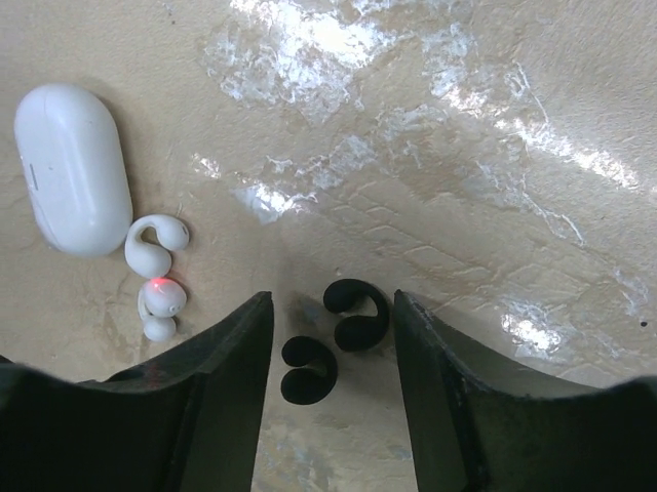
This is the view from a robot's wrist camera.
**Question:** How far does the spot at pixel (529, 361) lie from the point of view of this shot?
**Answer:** Depth: 14.4 cm.

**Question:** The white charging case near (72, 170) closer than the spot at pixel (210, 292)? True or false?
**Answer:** true

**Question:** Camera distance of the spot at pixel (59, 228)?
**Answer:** I'd estimate 15.4 cm.

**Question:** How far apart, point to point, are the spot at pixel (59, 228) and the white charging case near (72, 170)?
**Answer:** Around 2.4 cm, point to point.

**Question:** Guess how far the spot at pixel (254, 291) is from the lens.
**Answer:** The spot at pixel (254, 291) sits about 16.6 cm away.

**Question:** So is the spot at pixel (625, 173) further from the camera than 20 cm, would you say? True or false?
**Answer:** false

